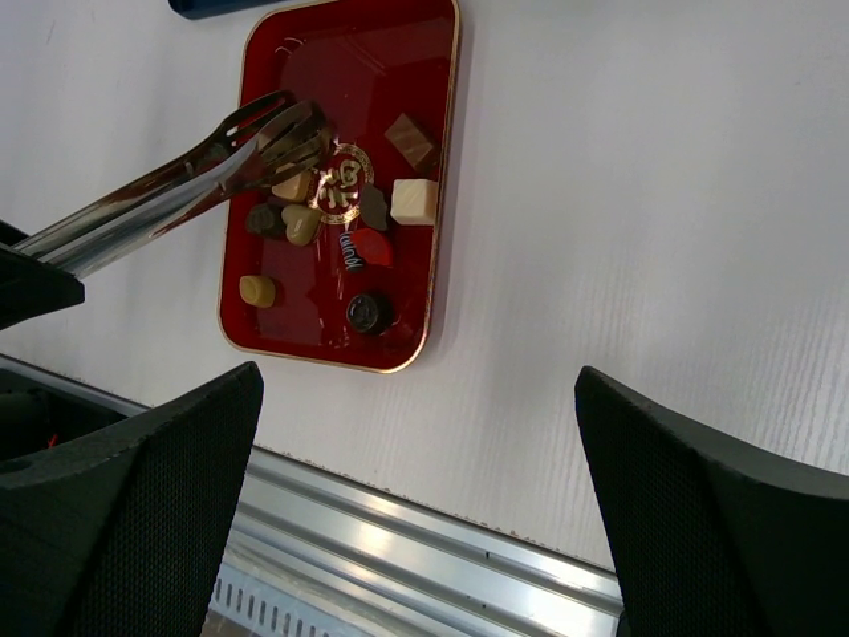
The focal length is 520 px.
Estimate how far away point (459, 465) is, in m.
0.31
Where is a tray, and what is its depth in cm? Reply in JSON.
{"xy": [338, 353], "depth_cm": 33.9}
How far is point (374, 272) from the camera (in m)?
0.34
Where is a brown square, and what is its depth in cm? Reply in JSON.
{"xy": [409, 140], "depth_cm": 31.5}
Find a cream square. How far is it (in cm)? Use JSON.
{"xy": [414, 199], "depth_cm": 31.2}
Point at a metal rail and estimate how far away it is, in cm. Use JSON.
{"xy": [439, 558], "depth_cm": 31.5}
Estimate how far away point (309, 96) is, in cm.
36.9
